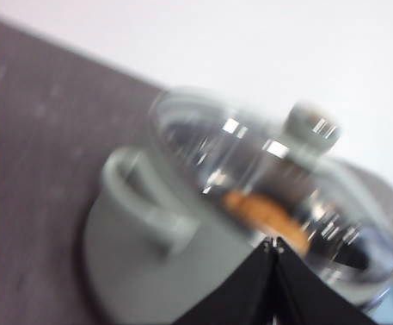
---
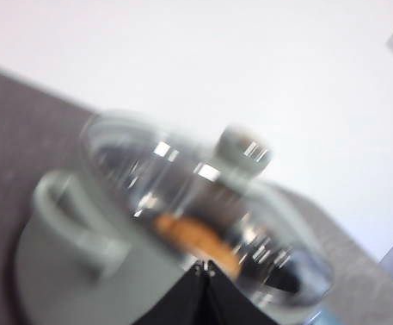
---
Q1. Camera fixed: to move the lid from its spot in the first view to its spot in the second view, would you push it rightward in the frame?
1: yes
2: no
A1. 2

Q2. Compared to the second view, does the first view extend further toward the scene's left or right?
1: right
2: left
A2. 2

